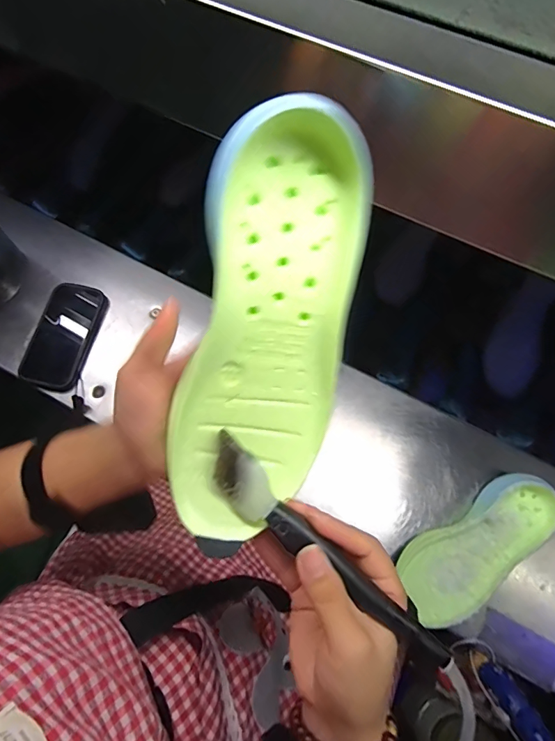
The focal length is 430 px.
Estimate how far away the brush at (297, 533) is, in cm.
24.0
